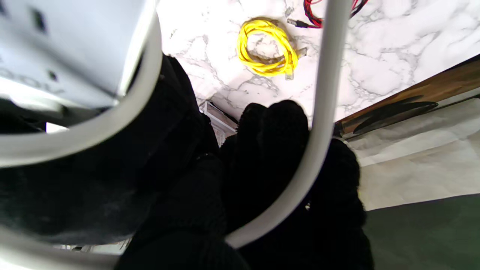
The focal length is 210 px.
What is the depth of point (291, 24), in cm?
29.0
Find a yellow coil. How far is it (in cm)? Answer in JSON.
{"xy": [259, 26], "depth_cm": 28.1}
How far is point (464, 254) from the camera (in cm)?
42.5
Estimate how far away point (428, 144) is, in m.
0.574
